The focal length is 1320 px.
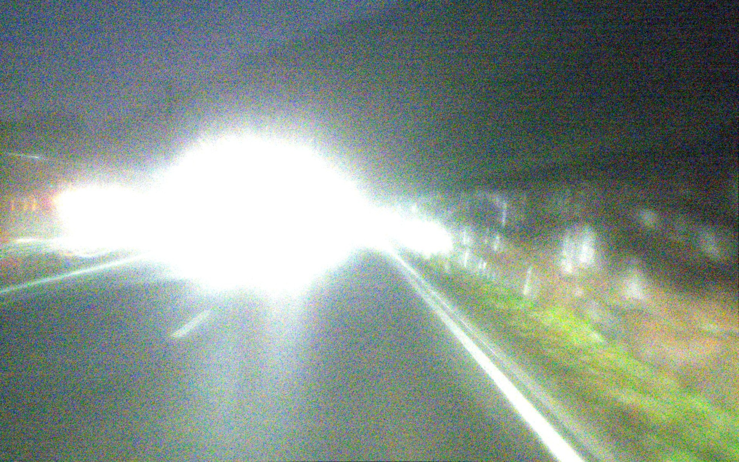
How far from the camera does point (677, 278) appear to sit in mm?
10589

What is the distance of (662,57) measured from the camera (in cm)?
3176

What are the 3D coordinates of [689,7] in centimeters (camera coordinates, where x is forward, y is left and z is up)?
(3010, -736, 496)

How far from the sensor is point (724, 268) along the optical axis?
9705mm

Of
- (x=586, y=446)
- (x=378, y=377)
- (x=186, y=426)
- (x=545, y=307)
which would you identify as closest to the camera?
(x=586, y=446)

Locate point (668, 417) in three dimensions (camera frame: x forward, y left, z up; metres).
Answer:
(9.14, -2.09, -1.31)

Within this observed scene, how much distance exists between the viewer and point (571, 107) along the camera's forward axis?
49.5m

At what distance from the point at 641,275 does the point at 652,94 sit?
21538mm

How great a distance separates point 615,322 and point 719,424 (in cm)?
432

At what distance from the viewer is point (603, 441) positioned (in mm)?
8537

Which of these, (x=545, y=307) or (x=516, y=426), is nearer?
(x=516, y=426)

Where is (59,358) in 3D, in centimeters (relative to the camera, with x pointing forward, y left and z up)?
(1333, 311, -133)

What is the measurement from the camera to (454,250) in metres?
34.7

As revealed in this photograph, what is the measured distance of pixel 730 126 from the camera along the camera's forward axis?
2147 centimetres

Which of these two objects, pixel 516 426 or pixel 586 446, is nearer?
pixel 586 446

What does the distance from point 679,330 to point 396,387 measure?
2461 mm

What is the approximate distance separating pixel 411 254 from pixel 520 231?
1299cm

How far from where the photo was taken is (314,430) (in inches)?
363

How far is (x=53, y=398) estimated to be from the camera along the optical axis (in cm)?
1029

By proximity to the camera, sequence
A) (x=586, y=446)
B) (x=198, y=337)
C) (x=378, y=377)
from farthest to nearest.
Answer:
(x=198, y=337), (x=378, y=377), (x=586, y=446)

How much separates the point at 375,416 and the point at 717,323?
262cm

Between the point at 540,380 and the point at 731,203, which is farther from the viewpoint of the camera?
the point at 540,380

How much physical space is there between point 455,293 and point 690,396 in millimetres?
12759
